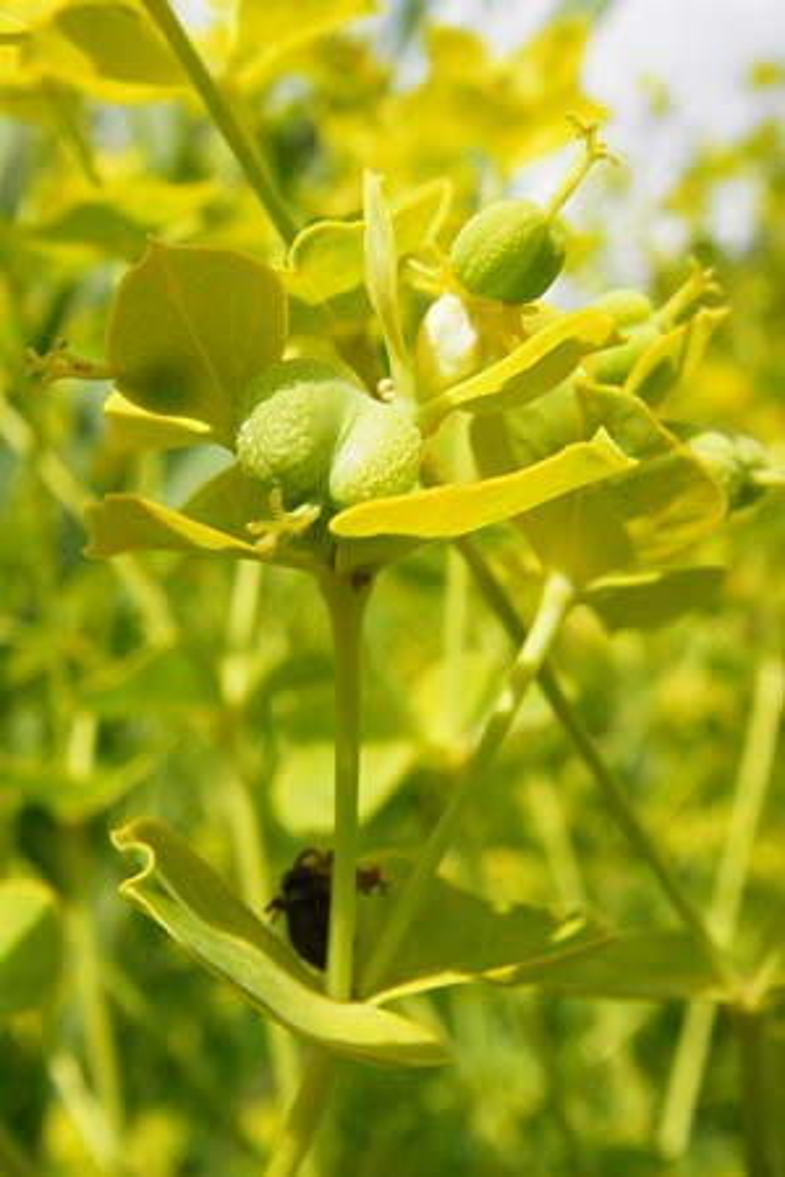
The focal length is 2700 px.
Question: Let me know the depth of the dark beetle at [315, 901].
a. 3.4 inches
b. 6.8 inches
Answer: a. 3.4 inches

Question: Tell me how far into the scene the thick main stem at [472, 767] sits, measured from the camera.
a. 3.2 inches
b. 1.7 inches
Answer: a. 3.2 inches

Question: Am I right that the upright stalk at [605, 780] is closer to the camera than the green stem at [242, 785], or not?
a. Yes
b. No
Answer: a. Yes

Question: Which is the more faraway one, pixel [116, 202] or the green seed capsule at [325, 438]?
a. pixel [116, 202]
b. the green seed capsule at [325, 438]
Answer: a. pixel [116, 202]

